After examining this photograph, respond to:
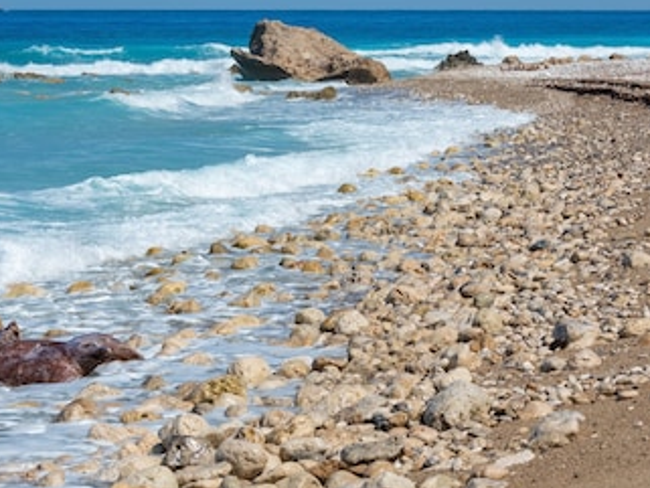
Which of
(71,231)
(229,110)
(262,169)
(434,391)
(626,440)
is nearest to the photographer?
(626,440)

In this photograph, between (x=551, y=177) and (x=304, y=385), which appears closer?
(x=304, y=385)

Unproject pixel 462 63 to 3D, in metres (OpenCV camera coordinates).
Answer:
(4.57, -5.97, 43.39)

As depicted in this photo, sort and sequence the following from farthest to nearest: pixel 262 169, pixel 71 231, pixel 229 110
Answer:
pixel 229 110 → pixel 262 169 → pixel 71 231

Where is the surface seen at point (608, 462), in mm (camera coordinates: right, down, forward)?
(1222, 942, 5539)

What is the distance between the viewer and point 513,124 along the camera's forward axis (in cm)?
2294

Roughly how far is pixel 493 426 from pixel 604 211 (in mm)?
6293

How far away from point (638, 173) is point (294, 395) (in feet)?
26.0

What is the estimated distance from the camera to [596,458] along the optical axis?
18.5ft

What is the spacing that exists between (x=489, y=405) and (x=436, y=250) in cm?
512

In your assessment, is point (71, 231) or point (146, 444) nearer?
point (146, 444)

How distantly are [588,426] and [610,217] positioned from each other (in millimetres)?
5992

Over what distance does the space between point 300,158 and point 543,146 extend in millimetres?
3543

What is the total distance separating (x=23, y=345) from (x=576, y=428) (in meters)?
3.90

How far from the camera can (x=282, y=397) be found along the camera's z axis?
7.58 meters

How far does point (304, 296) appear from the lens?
10.3m

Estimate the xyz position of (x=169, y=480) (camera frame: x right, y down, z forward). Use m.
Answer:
(-0.71, 1.08, 5.92)

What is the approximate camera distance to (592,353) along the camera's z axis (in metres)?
7.30

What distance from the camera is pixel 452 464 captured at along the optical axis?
5.93 m

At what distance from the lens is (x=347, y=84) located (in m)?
38.1

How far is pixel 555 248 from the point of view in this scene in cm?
1096

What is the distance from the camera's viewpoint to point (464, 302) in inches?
369

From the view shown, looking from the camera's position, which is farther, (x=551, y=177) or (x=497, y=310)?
(x=551, y=177)
